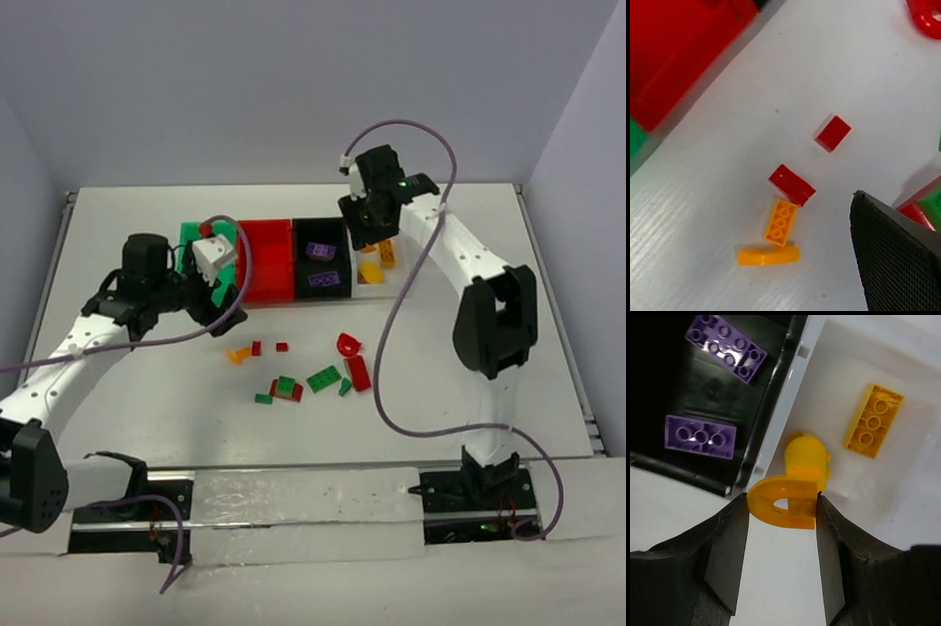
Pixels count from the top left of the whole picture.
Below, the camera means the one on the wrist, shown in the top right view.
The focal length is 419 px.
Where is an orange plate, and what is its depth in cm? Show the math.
Position in the image: (780, 221)
Opposite edges: (773, 244), (788, 202)
Size in pixels = sqrt((788 - 773)^2 + (244 - 202)^2) = 45 px
True size: about 3.2 cm
Distance = focal length * true size / size in pixels = 419 * 3.2 / 45 = 29.8 cm
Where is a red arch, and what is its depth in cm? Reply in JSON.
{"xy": [937, 9], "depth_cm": 33.6}
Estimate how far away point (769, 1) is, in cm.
31.1
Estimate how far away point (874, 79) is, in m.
0.335
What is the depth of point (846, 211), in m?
0.316
